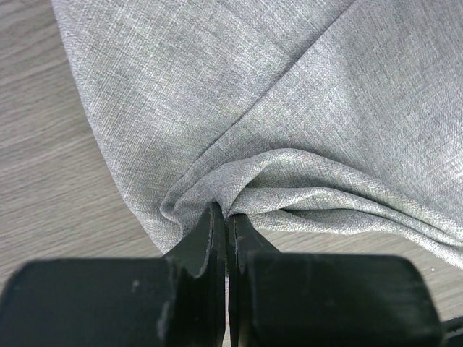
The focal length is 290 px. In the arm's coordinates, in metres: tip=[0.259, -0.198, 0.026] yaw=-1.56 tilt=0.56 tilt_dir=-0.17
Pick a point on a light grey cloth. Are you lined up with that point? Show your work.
Light grey cloth: pixel (309, 116)
Spot straight below the gripper: (223, 198)
Offset right in the picture ≈ 0.046 m
Offset up in the picture ≈ 0.048 m
Picture right, in the arm's axes = (cos(yaw), sin(yaw)) = (cos(-1.56), sin(-1.56)) = (0.011, -1.000)
Picture up, in the arm's axes = (-sin(yaw), cos(yaw)) = (1.000, 0.011)
Move = offset right · picture right + offset up · picture up = 0.046 · (0.011, -1.000) + 0.048 · (1.000, 0.011) = (0.049, -0.045) m
Target = tip + move = (0.259, -0.198) + (0.049, -0.045) = (0.308, -0.243) m
Length of the move = √(0.049² + (-0.045)²) = 0.067 m
Lined up (within 0.02 m)? 0.067 ≥ 0.02, so no
